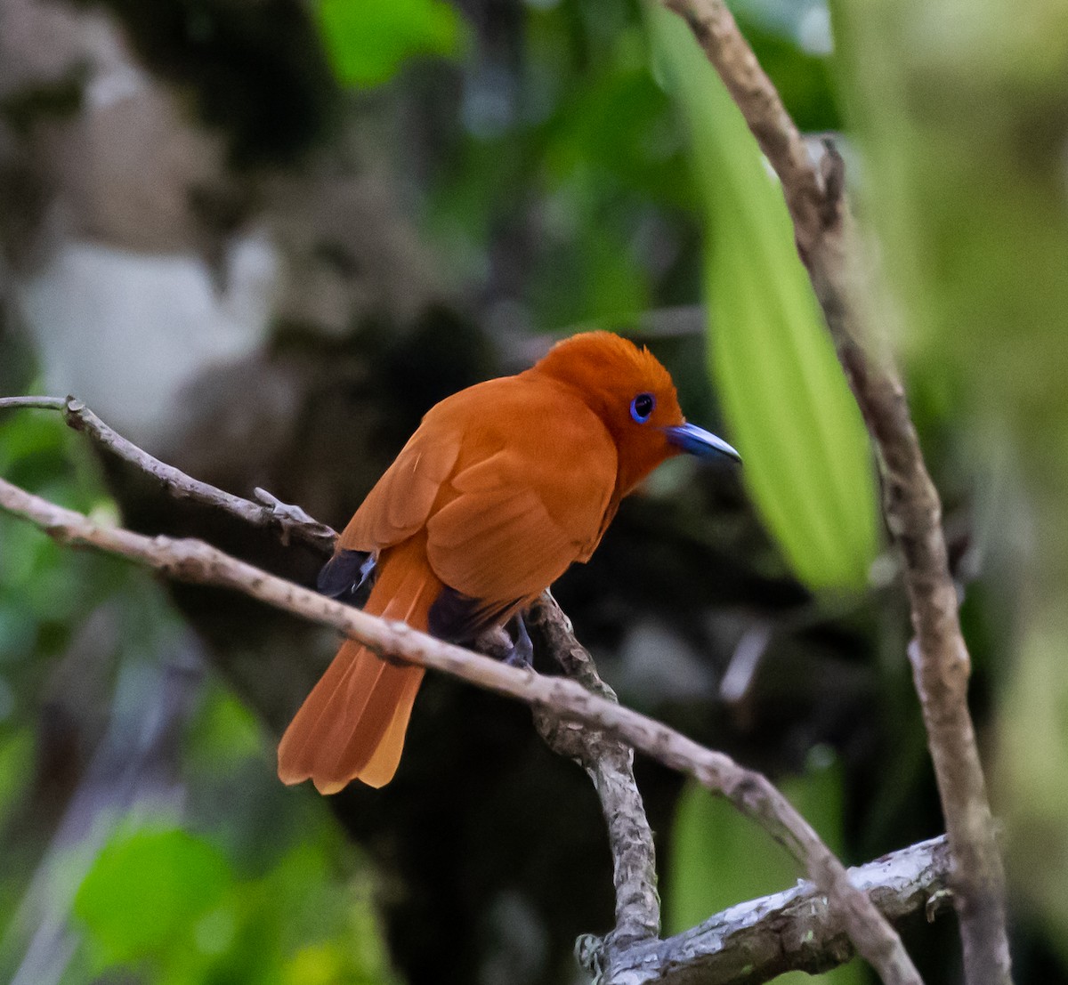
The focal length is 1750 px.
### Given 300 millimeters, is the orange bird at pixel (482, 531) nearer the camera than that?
no

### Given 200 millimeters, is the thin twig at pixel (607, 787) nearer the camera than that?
no

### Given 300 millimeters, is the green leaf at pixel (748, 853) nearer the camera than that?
no

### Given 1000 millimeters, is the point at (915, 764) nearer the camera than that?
yes

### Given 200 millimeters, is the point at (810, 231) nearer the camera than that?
no

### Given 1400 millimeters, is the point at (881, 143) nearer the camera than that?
yes

